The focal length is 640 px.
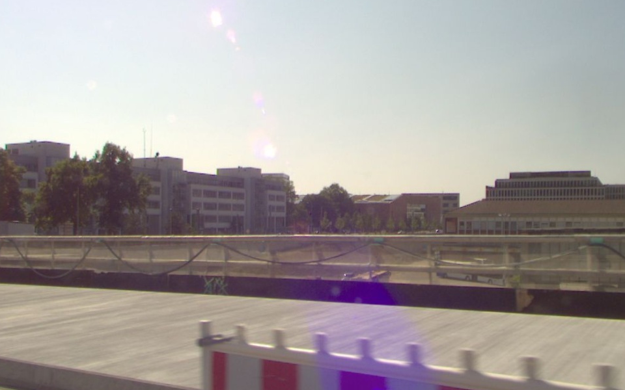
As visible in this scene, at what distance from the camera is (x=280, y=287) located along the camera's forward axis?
40.4ft

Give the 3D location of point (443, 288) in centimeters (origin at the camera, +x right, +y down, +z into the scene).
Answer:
(216, 149, 1045)

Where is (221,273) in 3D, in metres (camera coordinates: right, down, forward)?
(-1.88, 1.58, 13.18)

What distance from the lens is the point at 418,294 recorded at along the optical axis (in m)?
10.7

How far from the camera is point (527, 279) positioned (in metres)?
9.78

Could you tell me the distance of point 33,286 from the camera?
1472cm

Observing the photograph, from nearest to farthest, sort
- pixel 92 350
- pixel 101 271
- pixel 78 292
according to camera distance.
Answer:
pixel 92 350 < pixel 78 292 < pixel 101 271

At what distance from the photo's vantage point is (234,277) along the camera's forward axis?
12949 millimetres

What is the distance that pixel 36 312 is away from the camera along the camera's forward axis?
33.7ft

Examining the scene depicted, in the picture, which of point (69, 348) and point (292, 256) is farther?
point (292, 256)

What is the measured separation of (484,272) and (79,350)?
6.21 meters

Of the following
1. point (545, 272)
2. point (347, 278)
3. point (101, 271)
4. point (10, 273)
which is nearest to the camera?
point (545, 272)

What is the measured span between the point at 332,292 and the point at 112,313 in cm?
385

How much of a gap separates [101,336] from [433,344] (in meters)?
4.17

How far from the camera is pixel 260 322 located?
8953mm

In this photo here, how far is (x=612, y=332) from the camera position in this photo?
7652mm

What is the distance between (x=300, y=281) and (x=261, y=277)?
0.93 meters

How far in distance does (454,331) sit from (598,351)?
1.78 meters

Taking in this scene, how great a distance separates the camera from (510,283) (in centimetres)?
1003

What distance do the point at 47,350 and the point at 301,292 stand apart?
5530 millimetres

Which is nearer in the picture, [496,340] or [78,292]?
[496,340]

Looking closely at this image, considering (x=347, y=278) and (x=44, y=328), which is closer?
(x=44, y=328)

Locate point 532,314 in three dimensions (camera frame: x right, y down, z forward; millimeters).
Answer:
(3373, 1771, 9741)
